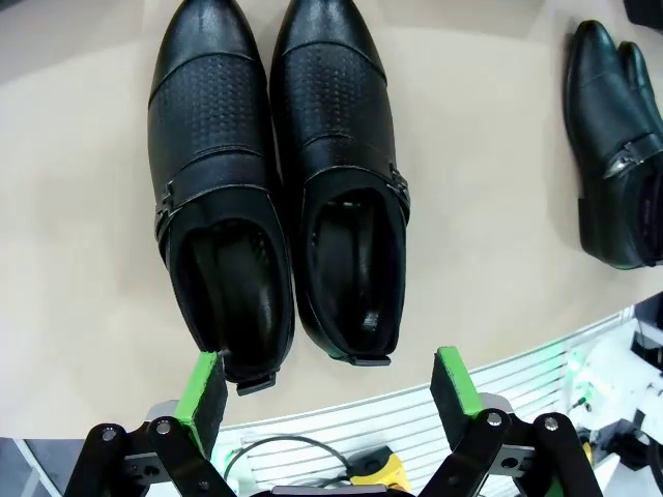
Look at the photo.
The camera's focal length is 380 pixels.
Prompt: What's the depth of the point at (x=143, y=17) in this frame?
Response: ~22.2 cm

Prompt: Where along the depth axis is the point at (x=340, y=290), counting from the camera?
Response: ~22.2 cm

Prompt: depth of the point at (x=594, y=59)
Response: ~28.0 cm

